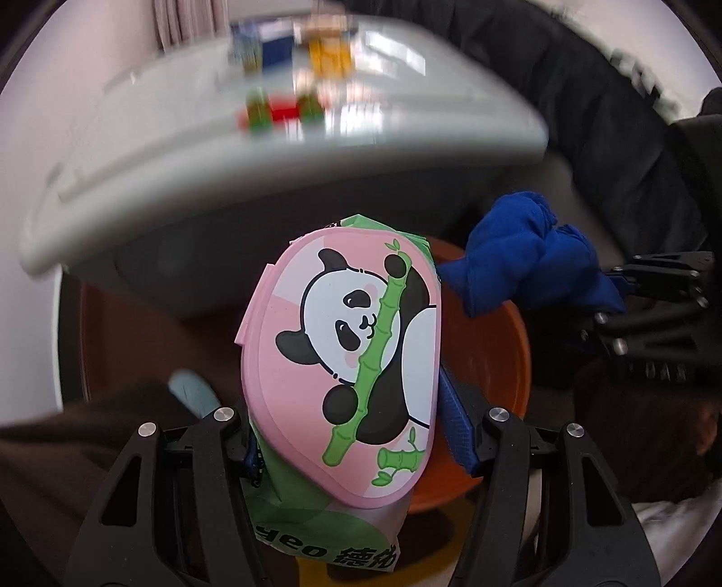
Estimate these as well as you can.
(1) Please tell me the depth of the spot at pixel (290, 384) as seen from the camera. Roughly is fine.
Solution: around 8 cm
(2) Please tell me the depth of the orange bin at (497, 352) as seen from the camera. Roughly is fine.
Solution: around 27 cm
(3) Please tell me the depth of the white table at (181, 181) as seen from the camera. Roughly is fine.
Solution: around 15 cm
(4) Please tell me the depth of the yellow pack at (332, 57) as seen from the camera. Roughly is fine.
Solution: around 22 cm
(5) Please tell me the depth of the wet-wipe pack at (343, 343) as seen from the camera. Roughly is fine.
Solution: around 9 cm
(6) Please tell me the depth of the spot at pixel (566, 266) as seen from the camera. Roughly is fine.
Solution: around 11 cm
